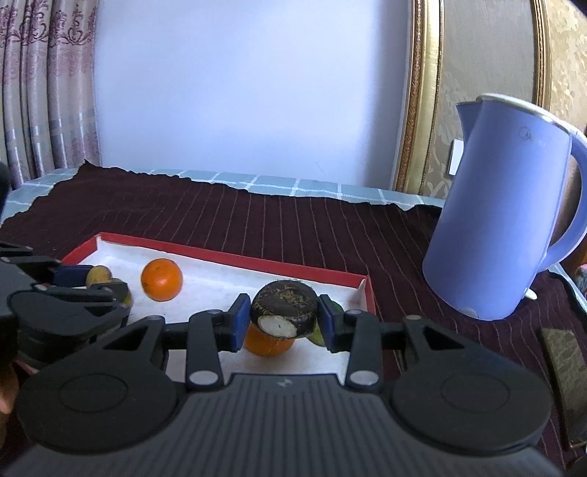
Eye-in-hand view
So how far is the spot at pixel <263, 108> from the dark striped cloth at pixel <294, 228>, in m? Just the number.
0.52
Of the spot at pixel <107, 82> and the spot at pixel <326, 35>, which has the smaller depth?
spot at pixel <326, 35>
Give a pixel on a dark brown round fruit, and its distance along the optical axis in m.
<284, 308>, 0.13 metres
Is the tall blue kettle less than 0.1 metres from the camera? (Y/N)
N
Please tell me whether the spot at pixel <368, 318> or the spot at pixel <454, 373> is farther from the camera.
spot at pixel <368, 318>
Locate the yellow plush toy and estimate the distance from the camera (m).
not in frame
